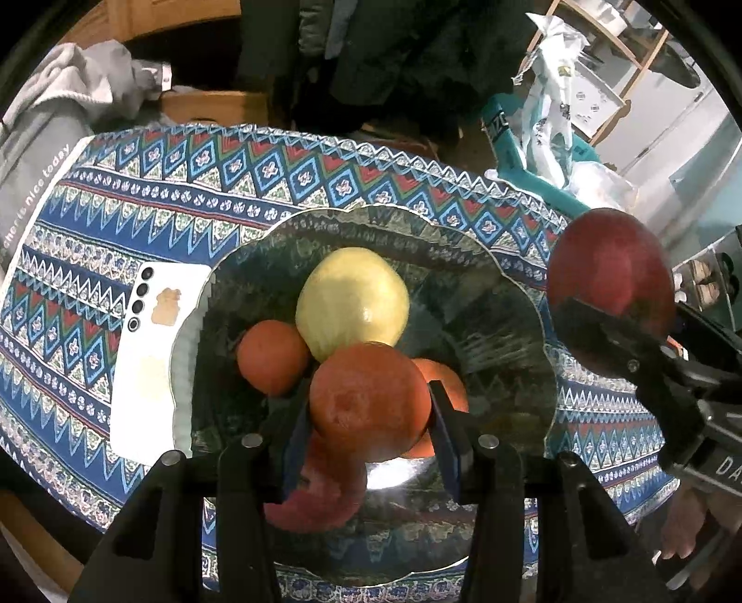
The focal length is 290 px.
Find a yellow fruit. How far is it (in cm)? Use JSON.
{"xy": [354, 298], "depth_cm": 15.5}
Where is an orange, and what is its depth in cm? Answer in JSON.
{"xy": [369, 398], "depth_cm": 9.2}
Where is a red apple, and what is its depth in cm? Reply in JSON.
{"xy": [606, 262], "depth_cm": 7.4}
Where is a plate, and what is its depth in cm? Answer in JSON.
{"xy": [472, 321], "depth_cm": 20.3}
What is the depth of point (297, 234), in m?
0.180
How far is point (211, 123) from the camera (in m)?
0.516
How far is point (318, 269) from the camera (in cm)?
16.1
